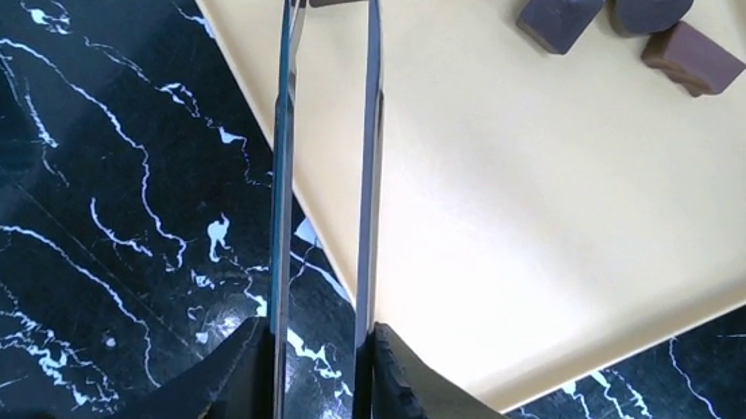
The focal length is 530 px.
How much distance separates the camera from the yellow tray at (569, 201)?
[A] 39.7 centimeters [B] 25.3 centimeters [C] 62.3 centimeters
[B] 25.3 centimeters
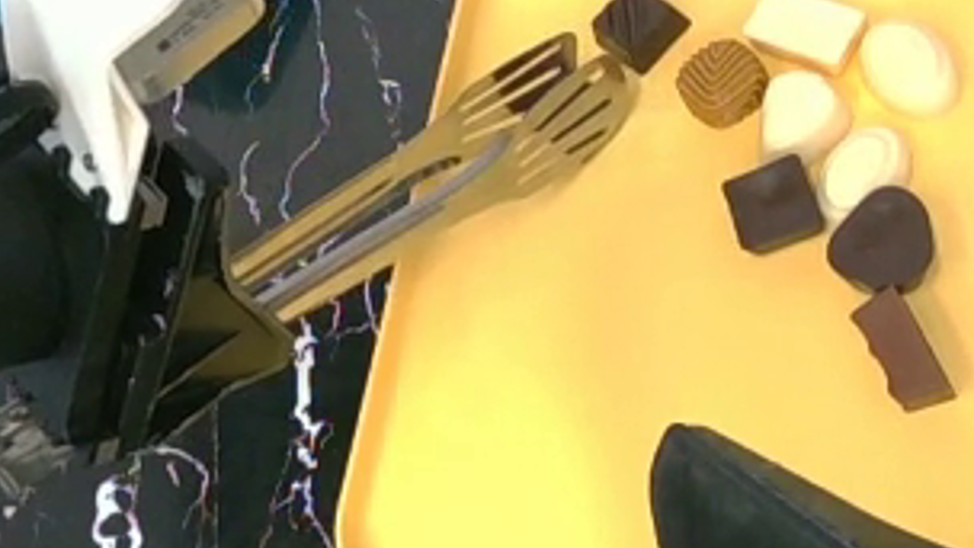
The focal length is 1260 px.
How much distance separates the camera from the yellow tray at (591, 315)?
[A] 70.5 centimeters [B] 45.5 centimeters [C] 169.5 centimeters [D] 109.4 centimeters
[B] 45.5 centimeters
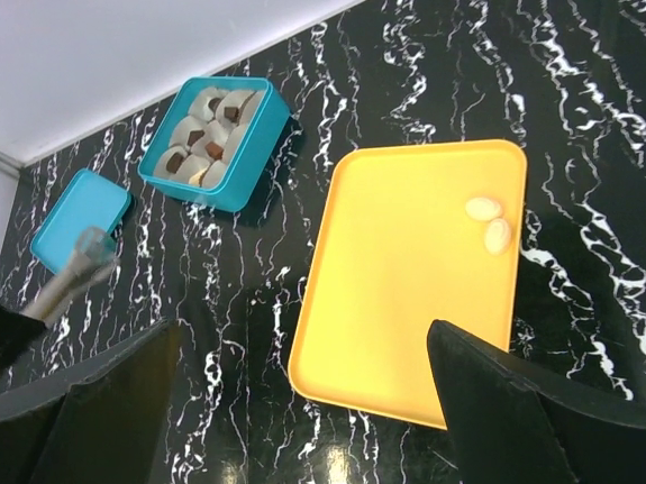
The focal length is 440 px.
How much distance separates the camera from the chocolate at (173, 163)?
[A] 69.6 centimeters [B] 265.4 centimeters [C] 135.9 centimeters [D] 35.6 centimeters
[A] 69.6 centimeters
